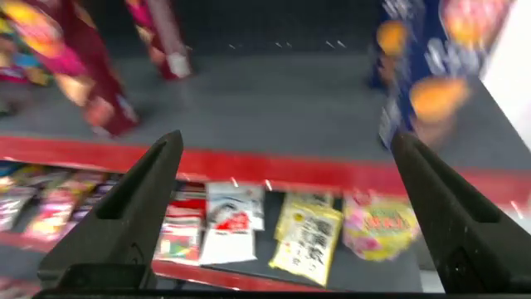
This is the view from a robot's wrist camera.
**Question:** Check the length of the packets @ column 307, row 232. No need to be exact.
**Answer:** 18 centimetres

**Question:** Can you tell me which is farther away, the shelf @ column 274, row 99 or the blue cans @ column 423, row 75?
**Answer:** The shelf

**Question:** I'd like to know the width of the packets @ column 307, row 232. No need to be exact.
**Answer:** 12 centimetres

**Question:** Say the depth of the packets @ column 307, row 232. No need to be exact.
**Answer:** 69 centimetres

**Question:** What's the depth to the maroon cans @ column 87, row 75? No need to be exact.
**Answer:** 32 centimetres

